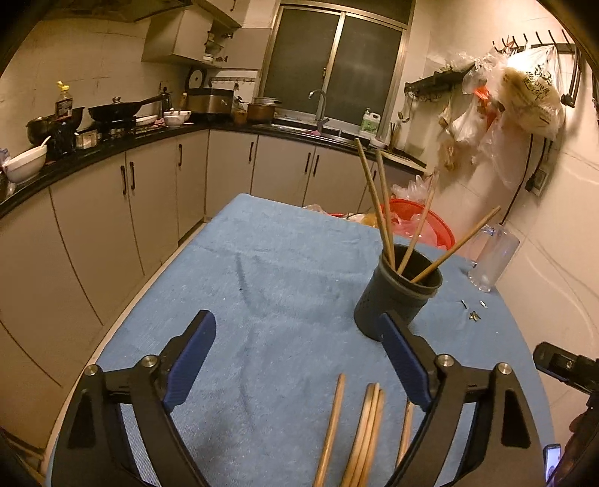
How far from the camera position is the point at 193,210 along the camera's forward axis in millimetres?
1486

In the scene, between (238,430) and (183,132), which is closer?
(238,430)

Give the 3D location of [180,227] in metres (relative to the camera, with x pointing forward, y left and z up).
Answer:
(1.358, 0.769, 0.149)

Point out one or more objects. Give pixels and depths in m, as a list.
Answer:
- red basket (441, 230): 0.816 m
- blue-covered table (262, 262): 0.343 m
- dark round holder (396, 295): 0.225 m

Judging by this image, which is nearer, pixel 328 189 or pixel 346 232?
pixel 346 232

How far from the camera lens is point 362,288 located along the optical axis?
0.343m

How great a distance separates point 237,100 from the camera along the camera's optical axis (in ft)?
4.887

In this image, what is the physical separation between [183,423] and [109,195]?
36.07 inches

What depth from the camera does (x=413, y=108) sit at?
55.65 inches

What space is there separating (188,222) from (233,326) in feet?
4.685

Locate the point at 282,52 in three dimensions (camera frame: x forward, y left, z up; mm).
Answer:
(1432, 143, 1700)

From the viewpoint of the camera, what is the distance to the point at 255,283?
0.995 ft

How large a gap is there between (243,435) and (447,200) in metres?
1.200

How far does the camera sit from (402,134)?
5.168 feet

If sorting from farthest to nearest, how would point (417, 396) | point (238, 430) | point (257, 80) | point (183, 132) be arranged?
point (257, 80) → point (183, 132) → point (238, 430) → point (417, 396)

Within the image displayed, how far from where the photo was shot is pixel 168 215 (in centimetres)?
117.5

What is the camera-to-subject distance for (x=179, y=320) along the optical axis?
0.735 feet

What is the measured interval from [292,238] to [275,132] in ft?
3.706
